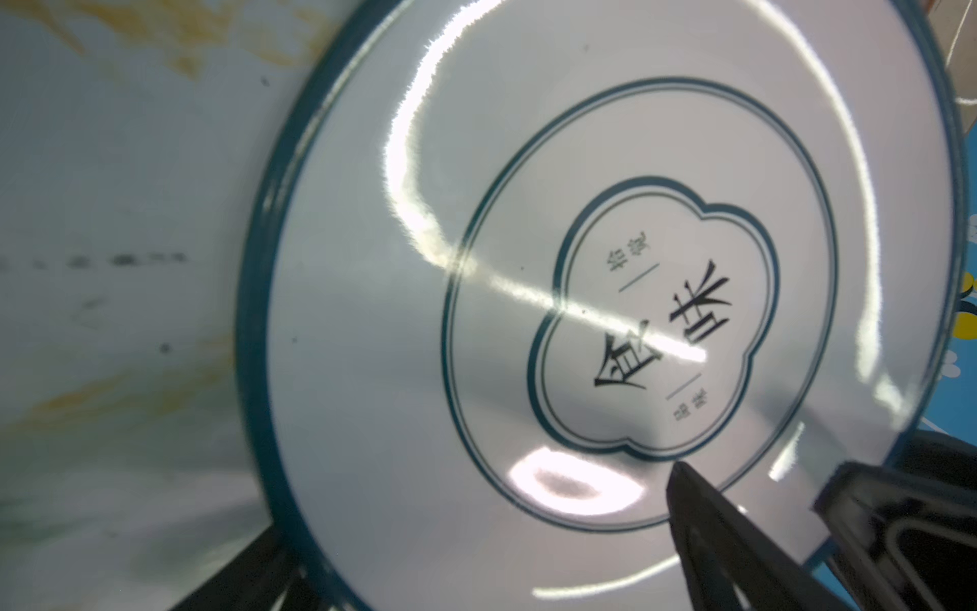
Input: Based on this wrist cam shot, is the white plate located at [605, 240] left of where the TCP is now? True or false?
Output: False.
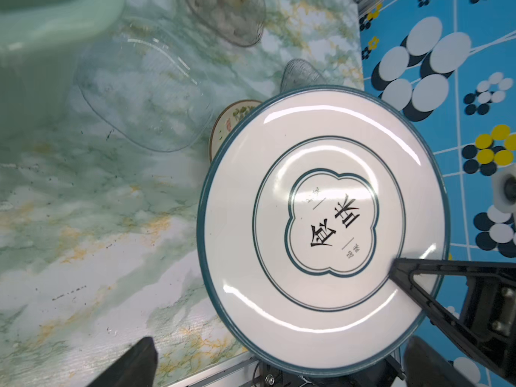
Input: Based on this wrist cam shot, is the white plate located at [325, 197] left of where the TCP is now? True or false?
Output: False.
